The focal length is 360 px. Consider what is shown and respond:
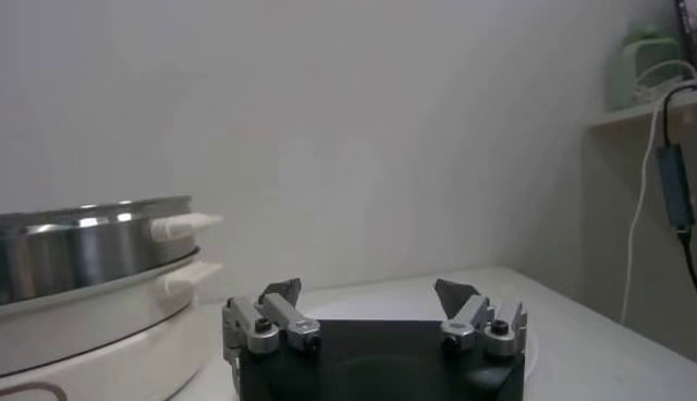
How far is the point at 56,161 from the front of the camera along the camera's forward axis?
71.7cm

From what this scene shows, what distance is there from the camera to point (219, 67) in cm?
71.0

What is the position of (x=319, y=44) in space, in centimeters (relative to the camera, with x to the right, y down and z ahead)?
(-6.6, -31.7, 71.3)

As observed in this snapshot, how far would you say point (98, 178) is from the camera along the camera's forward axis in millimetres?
721

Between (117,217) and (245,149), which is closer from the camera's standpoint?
(117,217)

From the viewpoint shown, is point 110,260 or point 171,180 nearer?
point 110,260

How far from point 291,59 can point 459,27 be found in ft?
1.14

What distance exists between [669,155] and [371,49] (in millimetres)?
537

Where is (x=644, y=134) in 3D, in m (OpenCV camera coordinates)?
(0.585, -0.135, 0.708)

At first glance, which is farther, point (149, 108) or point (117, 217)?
point (149, 108)

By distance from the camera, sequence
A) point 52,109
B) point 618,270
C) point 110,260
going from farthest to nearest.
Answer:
point 618,270 → point 52,109 → point 110,260

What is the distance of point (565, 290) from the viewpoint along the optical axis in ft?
2.59

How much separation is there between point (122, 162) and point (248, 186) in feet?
0.85

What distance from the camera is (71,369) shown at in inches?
12.37

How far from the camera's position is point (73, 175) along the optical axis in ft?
2.36

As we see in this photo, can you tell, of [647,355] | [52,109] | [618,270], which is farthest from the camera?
[618,270]

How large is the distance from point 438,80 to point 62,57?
751 millimetres

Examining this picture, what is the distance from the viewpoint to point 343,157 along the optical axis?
734 mm

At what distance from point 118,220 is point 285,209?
0.40m

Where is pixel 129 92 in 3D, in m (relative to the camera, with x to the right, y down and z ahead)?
(-0.449, -0.220, 0.710)

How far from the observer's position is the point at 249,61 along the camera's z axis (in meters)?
0.71

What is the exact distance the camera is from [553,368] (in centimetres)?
37.3

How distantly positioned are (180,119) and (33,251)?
1.558 feet
